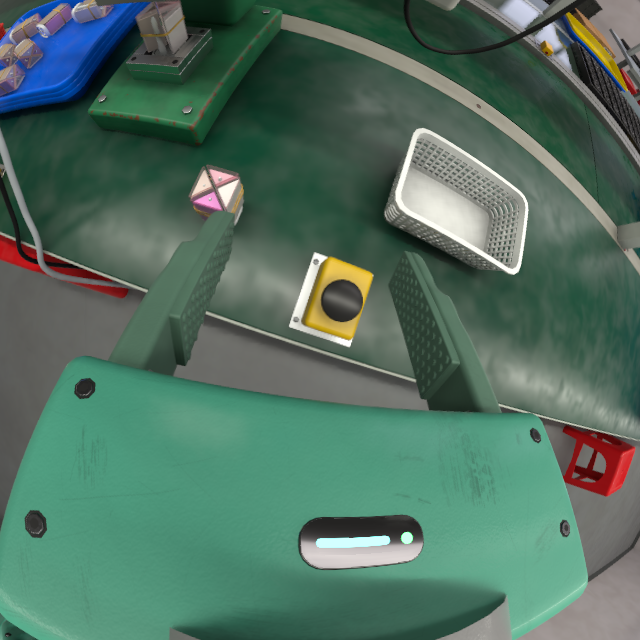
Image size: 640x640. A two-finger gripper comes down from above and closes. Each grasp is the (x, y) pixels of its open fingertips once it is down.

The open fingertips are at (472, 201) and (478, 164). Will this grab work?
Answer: Yes

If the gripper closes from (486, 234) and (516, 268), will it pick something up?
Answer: Yes

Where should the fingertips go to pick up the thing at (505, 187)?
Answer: [[373, 179], [408, 190]]

